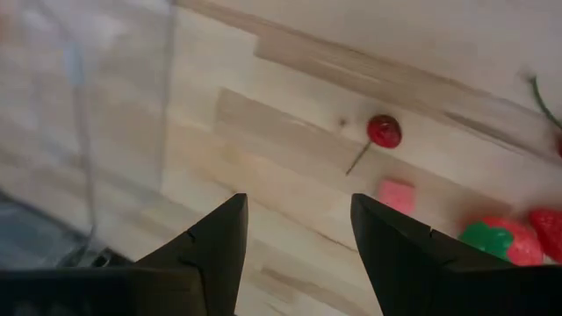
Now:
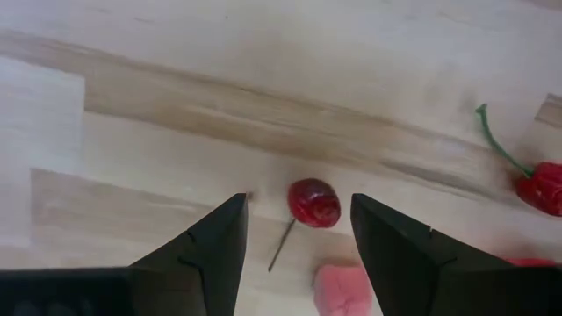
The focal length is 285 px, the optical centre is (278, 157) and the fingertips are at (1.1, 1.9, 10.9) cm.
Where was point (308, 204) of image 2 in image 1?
[380, 133]
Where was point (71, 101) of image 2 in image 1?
[247, 49]
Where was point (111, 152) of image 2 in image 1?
[264, 82]
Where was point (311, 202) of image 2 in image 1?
[382, 131]
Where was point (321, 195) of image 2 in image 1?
[389, 126]
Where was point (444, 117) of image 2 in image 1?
[500, 83]
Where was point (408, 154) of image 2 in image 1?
[465, 109]
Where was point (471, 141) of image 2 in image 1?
[524, 105]
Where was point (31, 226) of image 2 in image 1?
[214, 120]
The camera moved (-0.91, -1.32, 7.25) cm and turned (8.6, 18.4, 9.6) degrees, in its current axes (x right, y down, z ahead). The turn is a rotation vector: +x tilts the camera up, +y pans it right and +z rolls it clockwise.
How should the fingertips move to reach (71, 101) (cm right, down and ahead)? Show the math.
Match in image 1: (247, 49)
Lens distortion: small
Corrected for the turn = (247, 49) rotated by (-8.6, -18.4, -9.6) degrees = (136, 102)
Parallax in x = 136 - 71 = 65 px
Pixels from centre = 136 - 278 = -142 px
Depth = (focal length * move right - pixels from centre * move ahead) / parallax = (285 * (-0.91) - (-142) * 7.25) / 65 = (-259.35 - (-1029.5)) / 65 = 770.15 / 65 = 11.8 cm
Right of the camera: about -8.7 cm
Down from the camera: about -2.4 cm
From the fingertips = (right, down, depth) - fingertips = (-8.7, -2.4, 11.8) - (1.1, 1.9, 10.9) = (-9.8, -4.3, 0.9) cm
Between the fingers? no
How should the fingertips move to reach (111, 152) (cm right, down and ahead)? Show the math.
Match in image 1: (264, 82)
Lens distortion: small
Corrected for the turn = (264, 82) rotated by (-8.6, -18.4, -9.6) degrees = (160, 134)
Parallax in x = 160 - 111 = 49 px
Pixels from centre = 160 - 278 = -118 px
Depth = (focal length * move right - pixels from centre * move ahead) / parallax = (285 * (-0.91) - (-118) * 7.25) / 49 = (-259.35 - (-855.5)) / 49 = 596.15 / 49 = 12.2 cm
Right of the camera: about -7.3 cm
Down from the camera: about -0.2 cm
From the fingertips = (right, down, depth) - fingertips = (-7.3, -0.2, 12.2) - (1.1, 1.9, 10.9) = (-8.4, -2.1, 1.3) cm
Between the fingers? no
